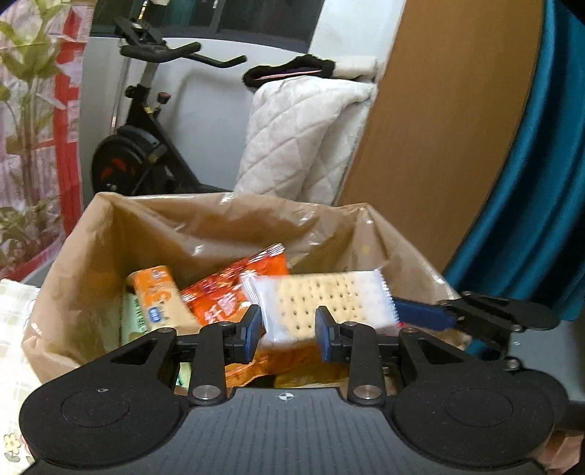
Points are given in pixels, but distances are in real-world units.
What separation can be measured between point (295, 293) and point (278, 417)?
11.3 cm

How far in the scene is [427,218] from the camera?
546 millimetres

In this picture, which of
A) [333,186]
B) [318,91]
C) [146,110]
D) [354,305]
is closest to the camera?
[354,305]

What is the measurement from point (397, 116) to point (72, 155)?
3.138 ft

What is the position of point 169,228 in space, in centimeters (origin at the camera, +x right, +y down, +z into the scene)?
(-11.8, -1.9, 25.5)

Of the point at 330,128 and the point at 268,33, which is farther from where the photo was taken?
the point at 268,33

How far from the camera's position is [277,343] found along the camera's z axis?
0.145 meters

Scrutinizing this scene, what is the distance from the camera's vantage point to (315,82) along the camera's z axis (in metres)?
0.628

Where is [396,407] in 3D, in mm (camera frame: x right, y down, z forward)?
(25, 37, 53)

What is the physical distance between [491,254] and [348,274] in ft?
1.705

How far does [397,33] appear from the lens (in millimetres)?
368

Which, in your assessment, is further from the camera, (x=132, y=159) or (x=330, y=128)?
(x=132, y=159)

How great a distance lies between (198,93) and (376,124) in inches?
35.95

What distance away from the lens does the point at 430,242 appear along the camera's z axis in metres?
0.571

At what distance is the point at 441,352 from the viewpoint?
0.259 ft

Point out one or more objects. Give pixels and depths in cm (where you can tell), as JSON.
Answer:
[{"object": "teal curtain", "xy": [540, 183]}, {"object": "white quilted blanket", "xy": [304, 135], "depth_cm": 61.9}, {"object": "cracker packet", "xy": [322, 302]}, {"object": "open cardboard box", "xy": [226, 226], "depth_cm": 27.9}, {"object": "exercise bike", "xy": [147, 145], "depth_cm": 88.8}]

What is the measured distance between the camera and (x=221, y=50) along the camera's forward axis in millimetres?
917

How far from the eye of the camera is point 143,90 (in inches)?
31.35
